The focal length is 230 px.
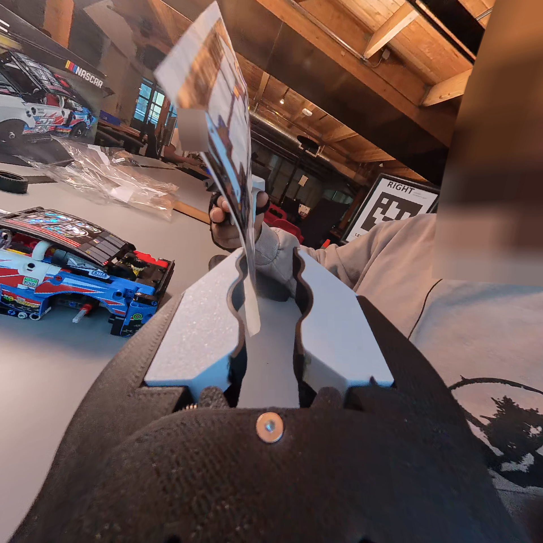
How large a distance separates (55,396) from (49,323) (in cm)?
7.9

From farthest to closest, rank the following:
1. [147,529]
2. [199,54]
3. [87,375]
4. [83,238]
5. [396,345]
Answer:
[83,238] > [87,375] > [199,54] > [396,345] > [147,529]

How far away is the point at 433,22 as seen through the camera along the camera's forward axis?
88.00 inches

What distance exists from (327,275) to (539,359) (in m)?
0.258

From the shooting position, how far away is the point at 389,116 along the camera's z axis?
379.7 cm

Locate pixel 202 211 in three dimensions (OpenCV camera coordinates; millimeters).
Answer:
(-234, -201, 770)

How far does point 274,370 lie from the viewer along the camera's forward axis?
0.955 ft

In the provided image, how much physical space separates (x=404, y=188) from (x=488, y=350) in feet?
2.351

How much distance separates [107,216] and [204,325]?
20.59 inches

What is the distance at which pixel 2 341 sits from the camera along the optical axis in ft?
0.585

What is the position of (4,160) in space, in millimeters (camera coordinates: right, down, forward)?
(-555, -231, 475)

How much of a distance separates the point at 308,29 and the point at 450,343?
4.453 metres

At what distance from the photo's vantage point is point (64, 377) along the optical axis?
0.176m

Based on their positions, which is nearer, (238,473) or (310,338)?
(238,473)

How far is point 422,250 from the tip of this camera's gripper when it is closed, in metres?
0.319

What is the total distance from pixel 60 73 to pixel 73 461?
76.5 centimetres

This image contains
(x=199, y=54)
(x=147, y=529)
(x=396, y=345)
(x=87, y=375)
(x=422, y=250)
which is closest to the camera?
(x=147, y=529)

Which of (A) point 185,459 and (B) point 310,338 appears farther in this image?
(B) point 310,338

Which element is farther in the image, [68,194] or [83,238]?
[68,194]

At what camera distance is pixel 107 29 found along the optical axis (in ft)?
13.638

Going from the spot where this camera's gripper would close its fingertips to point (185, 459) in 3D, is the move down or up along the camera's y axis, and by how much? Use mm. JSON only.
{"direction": "down", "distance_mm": 52}

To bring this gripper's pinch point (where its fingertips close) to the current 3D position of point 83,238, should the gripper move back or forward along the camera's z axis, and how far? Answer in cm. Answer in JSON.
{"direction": "forward", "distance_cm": 7.8}

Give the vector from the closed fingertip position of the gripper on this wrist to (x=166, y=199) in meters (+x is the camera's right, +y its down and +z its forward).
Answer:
(-0.309, -0.198, 0.517)

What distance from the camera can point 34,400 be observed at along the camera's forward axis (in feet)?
0.510

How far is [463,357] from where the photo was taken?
0.248 metres

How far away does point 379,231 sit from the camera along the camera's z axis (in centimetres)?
47.8

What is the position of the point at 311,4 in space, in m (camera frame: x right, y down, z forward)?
(0.537, -3.552, 3.033)
